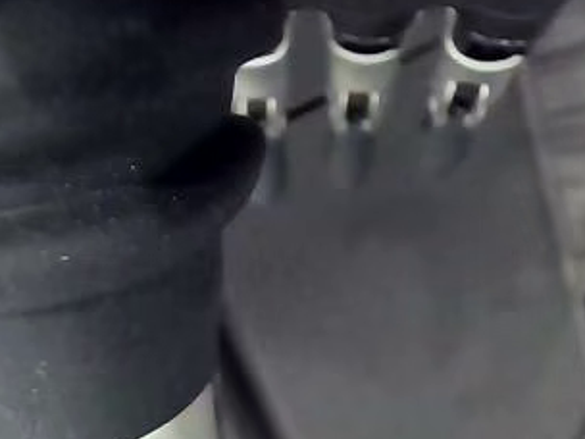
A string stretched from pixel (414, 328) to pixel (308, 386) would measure 9 cm.
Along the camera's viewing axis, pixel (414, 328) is 34 cm out.
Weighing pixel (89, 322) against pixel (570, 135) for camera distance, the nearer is pixel (89, 322).
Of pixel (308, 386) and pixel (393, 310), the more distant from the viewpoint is pixel (393, 310).
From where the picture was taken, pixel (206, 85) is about 6 cm away.
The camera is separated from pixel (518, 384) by 41 cm.
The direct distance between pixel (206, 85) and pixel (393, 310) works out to 28 cm.
